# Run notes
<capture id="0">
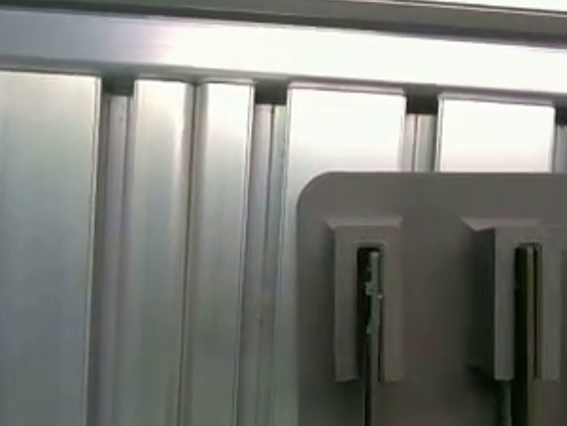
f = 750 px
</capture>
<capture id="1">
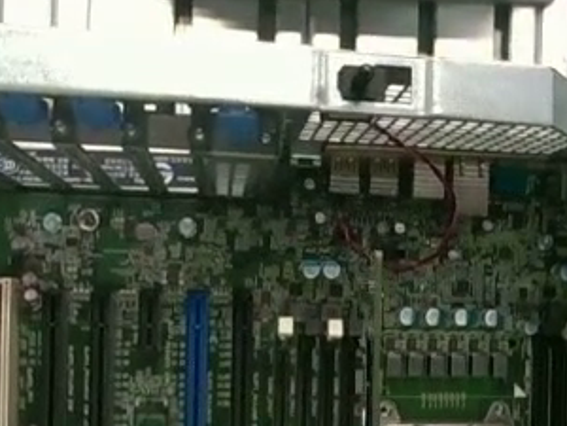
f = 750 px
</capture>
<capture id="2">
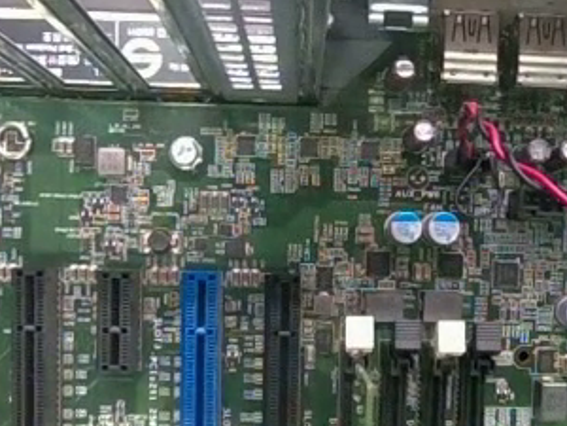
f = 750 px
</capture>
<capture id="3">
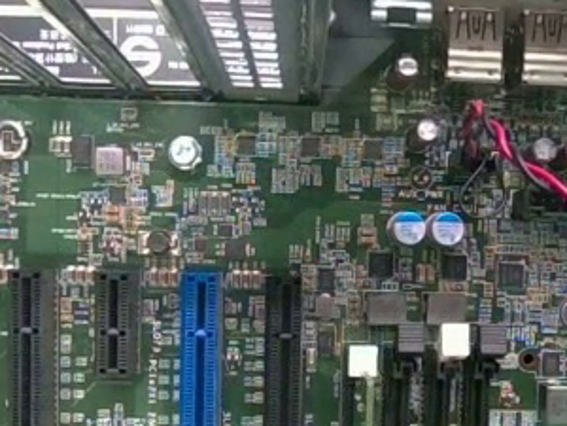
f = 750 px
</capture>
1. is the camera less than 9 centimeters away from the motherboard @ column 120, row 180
No
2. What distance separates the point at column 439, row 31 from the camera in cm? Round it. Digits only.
18
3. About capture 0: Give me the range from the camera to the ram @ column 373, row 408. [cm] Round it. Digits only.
17
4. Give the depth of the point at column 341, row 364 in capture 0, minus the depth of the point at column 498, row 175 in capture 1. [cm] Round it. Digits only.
-17
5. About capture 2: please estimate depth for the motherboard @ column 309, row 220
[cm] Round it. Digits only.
19
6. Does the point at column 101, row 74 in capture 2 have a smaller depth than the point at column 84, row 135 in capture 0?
Yes
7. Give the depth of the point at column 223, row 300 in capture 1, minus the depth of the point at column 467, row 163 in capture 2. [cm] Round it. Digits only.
16
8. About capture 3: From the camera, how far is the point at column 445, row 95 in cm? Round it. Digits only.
19
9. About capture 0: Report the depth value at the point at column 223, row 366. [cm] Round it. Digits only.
19
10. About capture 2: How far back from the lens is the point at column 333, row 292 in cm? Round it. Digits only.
19
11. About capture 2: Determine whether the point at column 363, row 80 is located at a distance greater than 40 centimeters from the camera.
No
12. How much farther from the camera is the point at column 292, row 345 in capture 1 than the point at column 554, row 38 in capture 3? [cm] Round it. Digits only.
16
